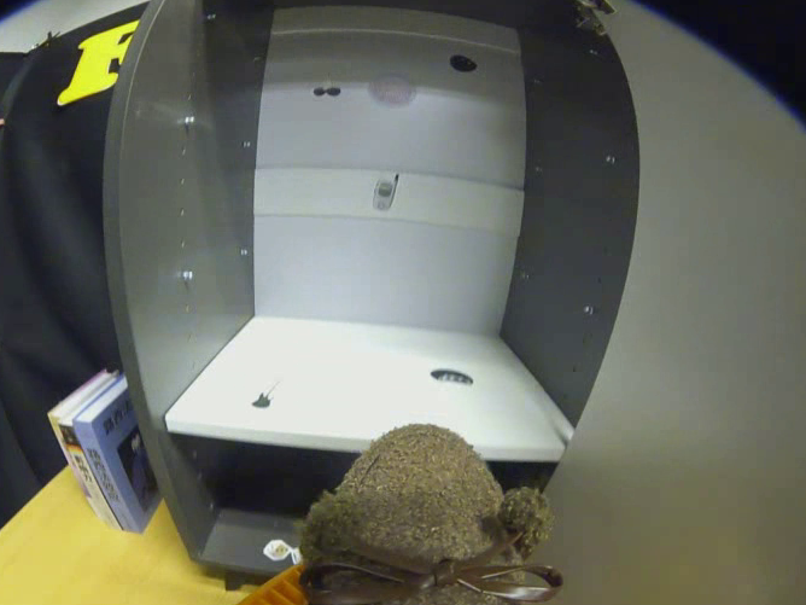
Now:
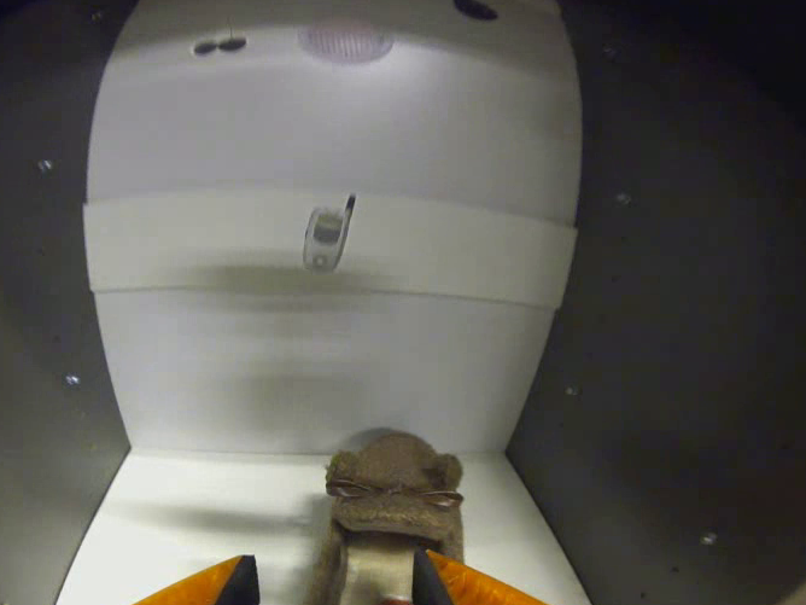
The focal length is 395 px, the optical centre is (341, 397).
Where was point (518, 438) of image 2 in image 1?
[506, 323]
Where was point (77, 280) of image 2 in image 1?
[248, 208]
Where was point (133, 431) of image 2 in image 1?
[259, 303]
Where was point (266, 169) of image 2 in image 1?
[355, 159]
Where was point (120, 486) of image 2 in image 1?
[244, 333]
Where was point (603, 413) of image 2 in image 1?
[539, 281]
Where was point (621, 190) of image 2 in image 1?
[540, 164]
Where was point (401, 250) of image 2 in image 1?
[424, 202]
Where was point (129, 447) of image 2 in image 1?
[254, 313]
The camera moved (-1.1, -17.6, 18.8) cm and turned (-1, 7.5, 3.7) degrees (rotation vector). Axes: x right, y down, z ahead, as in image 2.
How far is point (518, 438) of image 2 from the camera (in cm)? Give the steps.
In image 1: (506, 323)
Lens distortion: too large to triangulate
Depth by eye ≈ 31.8 cm
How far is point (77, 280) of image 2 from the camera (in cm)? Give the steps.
In image 1: (248, 208)
Lens distortion: too large to triangulate
Depth by eye ≈ 21.1 cm
